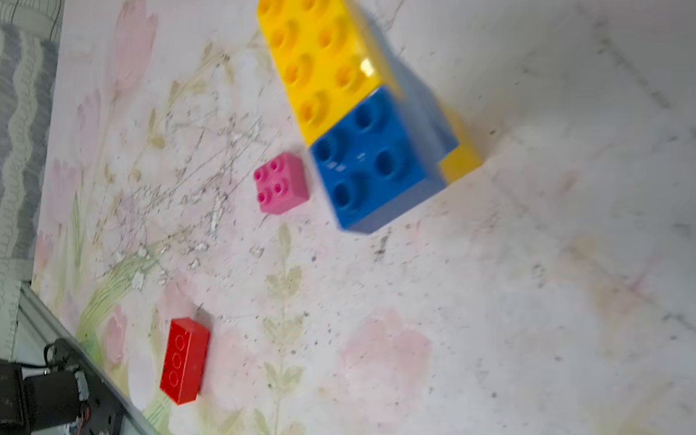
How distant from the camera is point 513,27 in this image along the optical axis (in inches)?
9.00

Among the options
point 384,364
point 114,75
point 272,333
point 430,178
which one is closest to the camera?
point 430,178

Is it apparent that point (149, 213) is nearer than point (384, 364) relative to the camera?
No

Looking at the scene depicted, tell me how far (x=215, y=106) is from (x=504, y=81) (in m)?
0.237

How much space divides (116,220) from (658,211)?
0.474 m

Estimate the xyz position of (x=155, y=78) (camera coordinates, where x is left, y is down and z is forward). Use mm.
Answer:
(210, -141, 411)

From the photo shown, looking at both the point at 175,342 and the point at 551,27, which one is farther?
the point at 175,342

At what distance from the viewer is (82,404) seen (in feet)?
1.352

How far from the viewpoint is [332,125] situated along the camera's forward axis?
13.7 cm

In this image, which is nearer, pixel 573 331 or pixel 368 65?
pixel 368 65

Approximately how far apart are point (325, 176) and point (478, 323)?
0.129m

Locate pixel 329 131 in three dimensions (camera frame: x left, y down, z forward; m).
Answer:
(0.007, -0.026, 0.135)

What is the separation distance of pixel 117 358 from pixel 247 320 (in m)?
0.228

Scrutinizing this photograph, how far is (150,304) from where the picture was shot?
14.92 inches

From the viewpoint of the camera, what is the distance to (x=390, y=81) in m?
0.137

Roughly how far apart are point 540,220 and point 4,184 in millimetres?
750

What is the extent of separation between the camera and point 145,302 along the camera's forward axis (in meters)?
0.386

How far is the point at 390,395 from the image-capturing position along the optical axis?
0.236 metres

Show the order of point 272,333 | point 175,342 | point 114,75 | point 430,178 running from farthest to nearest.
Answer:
point 114,75 > point 175,342 > point 272,333 > point 430,178

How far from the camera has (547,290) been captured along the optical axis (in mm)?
205

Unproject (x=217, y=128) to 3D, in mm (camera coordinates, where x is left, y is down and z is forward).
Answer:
(119, -74, 347)

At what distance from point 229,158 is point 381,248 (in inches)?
6.43

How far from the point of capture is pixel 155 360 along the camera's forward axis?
365 millimetres
